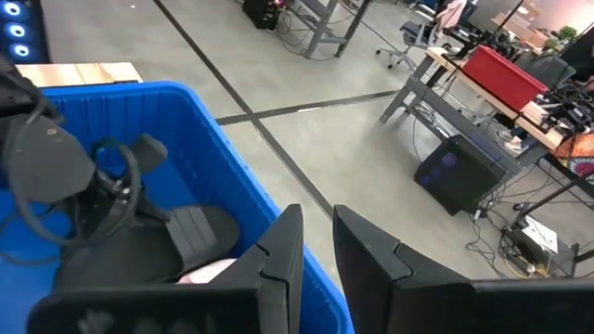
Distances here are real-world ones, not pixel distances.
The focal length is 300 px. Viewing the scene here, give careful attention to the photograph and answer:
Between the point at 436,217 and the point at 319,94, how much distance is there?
152.6cm

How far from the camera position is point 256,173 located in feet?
6.391

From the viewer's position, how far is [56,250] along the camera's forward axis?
496mm

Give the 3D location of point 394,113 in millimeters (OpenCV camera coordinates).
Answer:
(1069, -566, 3268)

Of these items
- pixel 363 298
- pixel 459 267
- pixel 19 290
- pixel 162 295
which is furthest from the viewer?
pixel 459 267

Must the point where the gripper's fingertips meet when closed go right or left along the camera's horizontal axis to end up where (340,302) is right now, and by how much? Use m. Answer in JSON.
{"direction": "right", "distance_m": 0.052}

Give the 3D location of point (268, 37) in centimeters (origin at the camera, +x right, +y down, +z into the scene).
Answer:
(-30.8, -142.4, 334.0)

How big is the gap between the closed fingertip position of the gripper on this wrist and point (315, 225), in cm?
178.2

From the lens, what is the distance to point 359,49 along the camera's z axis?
4.194 m

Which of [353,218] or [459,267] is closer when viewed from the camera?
[353,218]

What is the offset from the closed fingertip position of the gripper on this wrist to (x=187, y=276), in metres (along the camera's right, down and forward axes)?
(-0.176, 0.148, 0.344)

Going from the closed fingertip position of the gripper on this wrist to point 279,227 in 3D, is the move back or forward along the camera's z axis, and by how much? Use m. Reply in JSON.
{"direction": "back", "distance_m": 0.026}

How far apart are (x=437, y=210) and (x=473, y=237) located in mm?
345

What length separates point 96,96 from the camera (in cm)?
51.6

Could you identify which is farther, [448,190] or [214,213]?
[448,190]

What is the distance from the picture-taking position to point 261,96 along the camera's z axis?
2.539 metres

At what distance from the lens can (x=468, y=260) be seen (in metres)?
2.197

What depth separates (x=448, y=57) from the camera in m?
2.478

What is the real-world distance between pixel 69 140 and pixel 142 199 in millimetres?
133

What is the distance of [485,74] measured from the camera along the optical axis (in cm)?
220.6

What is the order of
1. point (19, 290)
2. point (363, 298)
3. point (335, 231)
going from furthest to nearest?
1. point (19, 290)
2. point (335, 231)
3. point (363, 298)

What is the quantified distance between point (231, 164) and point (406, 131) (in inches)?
114.73

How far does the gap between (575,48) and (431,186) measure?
2.413m

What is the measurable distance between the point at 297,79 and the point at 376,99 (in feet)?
3.163

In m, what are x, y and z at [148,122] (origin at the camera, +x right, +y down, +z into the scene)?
(-0.301, -0.087, 0.612)

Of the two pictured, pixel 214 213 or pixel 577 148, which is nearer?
pixel 214 213

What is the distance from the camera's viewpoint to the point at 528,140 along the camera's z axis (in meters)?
2.388
